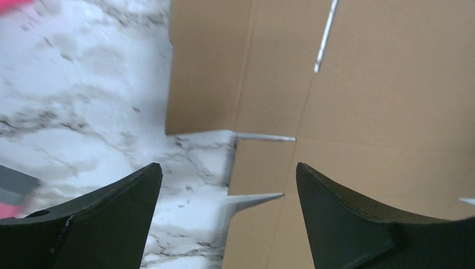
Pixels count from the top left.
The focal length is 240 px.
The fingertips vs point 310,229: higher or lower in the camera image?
Higher
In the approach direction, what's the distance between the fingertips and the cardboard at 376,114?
8.5cm
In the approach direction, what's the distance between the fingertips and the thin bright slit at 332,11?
11.5cm
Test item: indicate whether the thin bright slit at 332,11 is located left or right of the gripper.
Right
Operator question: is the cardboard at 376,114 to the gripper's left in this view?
No
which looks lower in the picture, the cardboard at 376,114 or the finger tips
The finger tips
